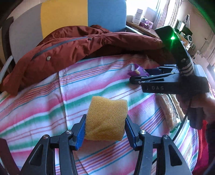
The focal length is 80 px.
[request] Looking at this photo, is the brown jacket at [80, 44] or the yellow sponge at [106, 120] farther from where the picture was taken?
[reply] The brown jacket.
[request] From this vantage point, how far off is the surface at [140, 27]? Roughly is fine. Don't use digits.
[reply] Sixty-two centimetres.
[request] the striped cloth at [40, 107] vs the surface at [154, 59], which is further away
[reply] The surface at [154, 59].
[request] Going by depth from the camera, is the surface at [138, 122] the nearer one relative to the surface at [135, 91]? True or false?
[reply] True.
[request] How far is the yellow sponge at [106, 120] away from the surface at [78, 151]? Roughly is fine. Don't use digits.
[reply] Seven centimetres.
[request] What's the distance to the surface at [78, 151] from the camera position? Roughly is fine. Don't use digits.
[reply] Ten centimetres.
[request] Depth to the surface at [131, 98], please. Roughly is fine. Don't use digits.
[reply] Seventeen centimetres.
